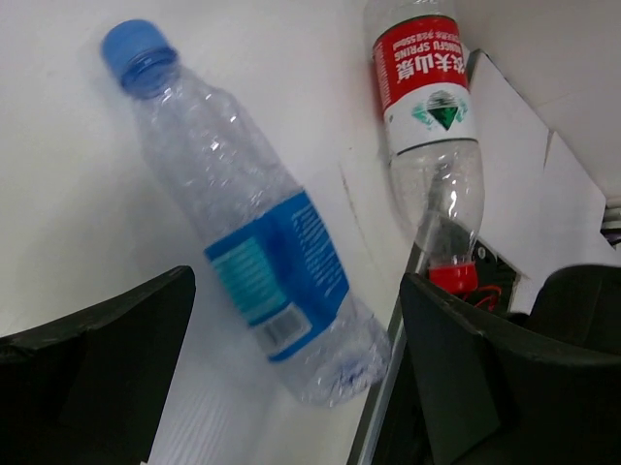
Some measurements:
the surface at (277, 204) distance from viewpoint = 7.2 inches.
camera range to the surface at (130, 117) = 7.8 inches.
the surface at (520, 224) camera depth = 14.8 inches.
